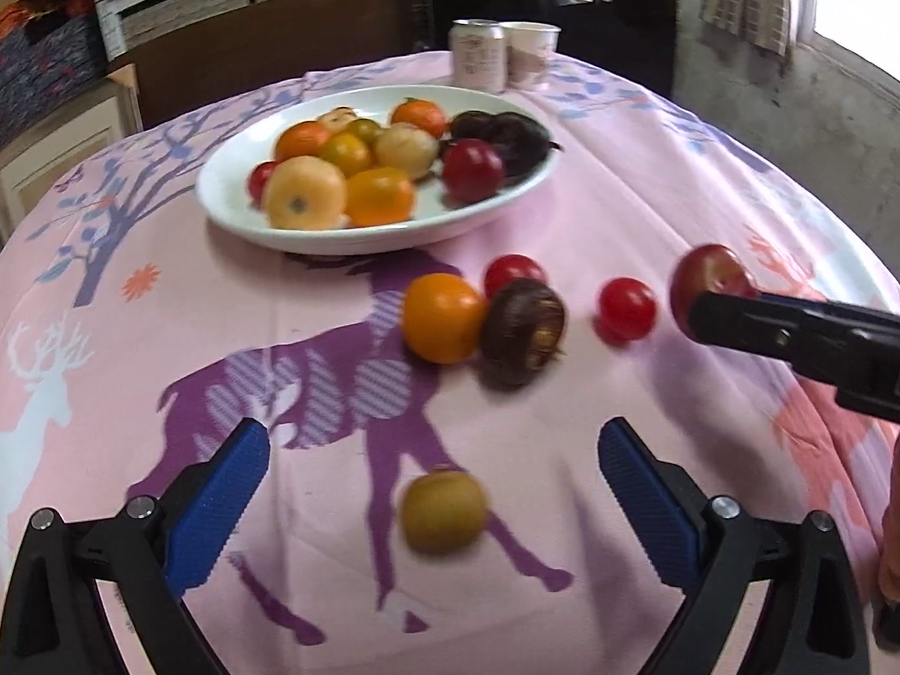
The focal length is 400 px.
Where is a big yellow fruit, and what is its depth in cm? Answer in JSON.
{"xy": [305, 196], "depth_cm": 18.4}
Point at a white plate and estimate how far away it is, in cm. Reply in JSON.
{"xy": [221, 193], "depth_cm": 24.1}
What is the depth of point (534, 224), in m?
0.24
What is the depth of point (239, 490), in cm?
8.9
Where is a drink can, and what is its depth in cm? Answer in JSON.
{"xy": [476, 42], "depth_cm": 37.3}
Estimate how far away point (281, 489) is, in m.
0.14
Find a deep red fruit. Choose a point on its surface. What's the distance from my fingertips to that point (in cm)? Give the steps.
Where the fingertips would meet: pixel (431, 415), depth ≈ 13.1 cm
Deep red fruit: pixel (513, 264), depth ≈ 18.1 cm
Ahead = object depth − fingertip depth = 18.1 − 13.1 = 5.0 cm
Right of the fingertips ≈ 3.7 cm
Down from the fingertips ≈ -5.6 cm
Straight-line distance = √(ahead² + right² + down²) = √(5.0² + 3.7² + (-5.6)²) = 8.4 cm
